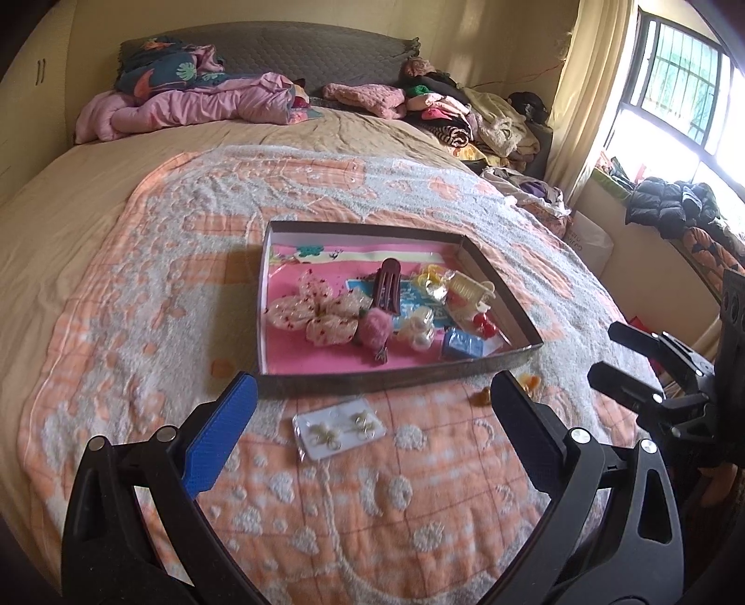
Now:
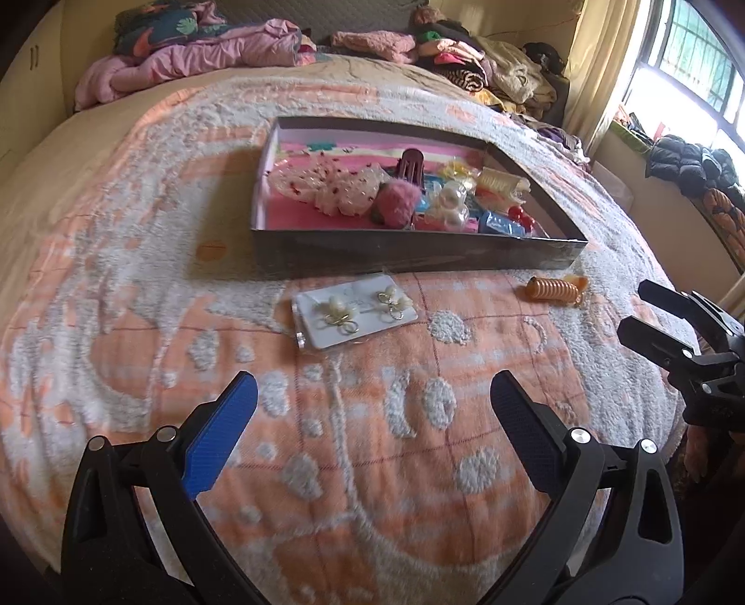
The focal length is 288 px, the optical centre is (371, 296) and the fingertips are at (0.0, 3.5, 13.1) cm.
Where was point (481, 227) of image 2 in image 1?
[444, 347]
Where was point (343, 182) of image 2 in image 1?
[329, 319]
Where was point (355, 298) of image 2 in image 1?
[339, 421]
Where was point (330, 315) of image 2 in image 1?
[321, 435]
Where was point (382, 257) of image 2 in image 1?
[360, 382]
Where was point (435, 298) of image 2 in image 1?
[400, 416]
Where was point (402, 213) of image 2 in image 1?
[377, 342]
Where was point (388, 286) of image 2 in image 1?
[364, 410]
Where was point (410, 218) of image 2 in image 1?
[384, 343]
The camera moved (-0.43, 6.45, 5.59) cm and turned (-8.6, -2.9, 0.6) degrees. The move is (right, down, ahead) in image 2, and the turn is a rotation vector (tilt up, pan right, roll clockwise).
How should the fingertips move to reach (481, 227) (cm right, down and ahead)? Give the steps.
Same point in image 1: (444, 347)
Lens distortion: too large to triangulate
Depth by eye: about 22.4 cm
Right of the camera: about 9.2 cm
Down from the camera: about -5.8 cm
From the fingertips = (right, down, depth) - fingertips = (9.2, -5.8, 22.4) - (0.0, 3.5, 13.1) = (9.2, -9.3, 9.3) cm
If I closed now, would that point be between the fingertips? no
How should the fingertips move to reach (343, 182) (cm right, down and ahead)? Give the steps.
Same point in image 1: (329, 319)
Lens distortion: too large to triangulate
Depth by eye: about 19.4 cm
Right of the camera: about -2.0 cm
Down from the camera: about -8.1 cm
From the fingertips = (right, down, depth) - fingertips = (-2.0, -8.1, 19.4) - (0.0, 3.5, 13.1) = (-2.0, -11.6, 6.3) cm
If I closed now, would that point be between the fingertips? no
